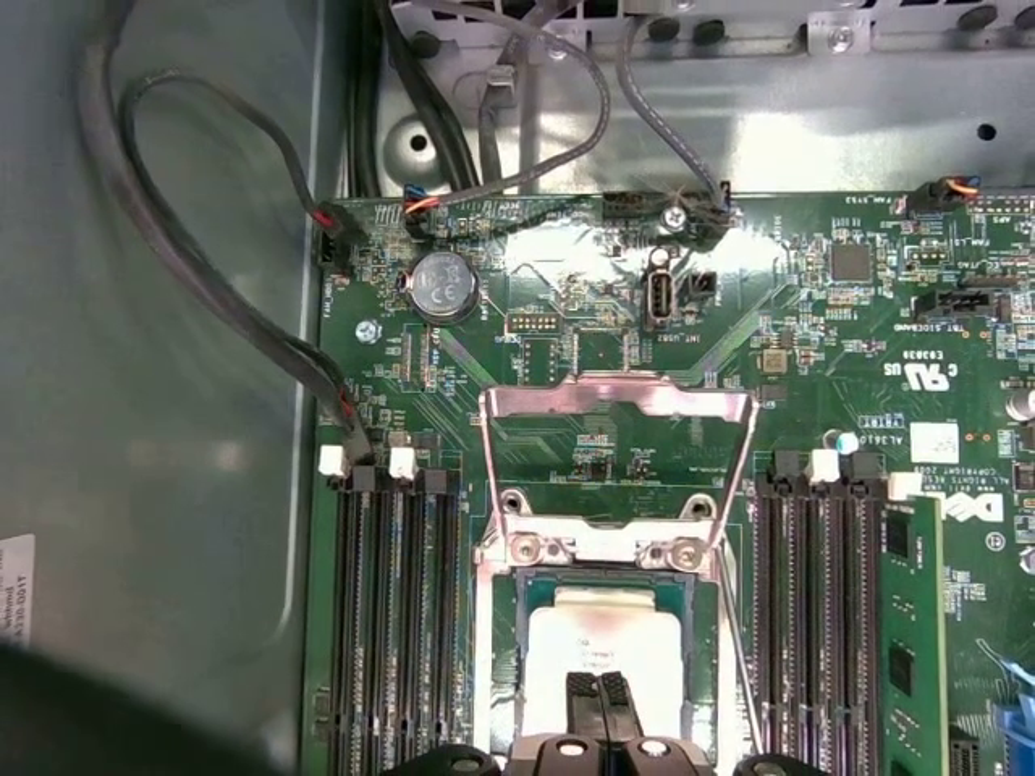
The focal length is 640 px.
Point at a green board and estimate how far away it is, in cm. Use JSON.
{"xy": [811, 324], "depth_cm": 18.9}
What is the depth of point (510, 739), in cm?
18.4
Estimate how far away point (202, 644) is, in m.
0.148
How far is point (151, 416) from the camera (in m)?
0.129
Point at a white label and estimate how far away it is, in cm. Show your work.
Pixel: (16, 550)
Edges: (17, 537), (17, 644)
Apparent size = 644 - 537 = 107 px
Actual size ≈ 1.7 cm
Depth = focal length × actual size / apparent size = 640 × 1.7 / 107 = 10.2 cm
